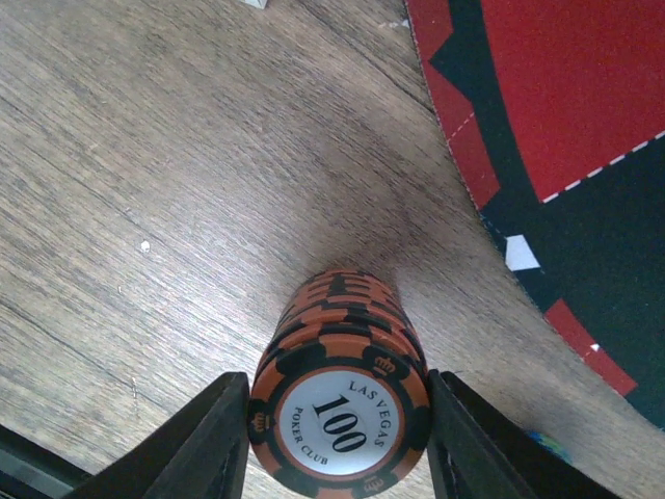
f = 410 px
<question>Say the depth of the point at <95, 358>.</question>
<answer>14.4 cm</answer>
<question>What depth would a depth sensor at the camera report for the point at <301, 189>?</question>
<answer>13.0 cm</answer>
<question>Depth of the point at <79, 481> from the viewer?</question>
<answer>15.4 cm</answer>
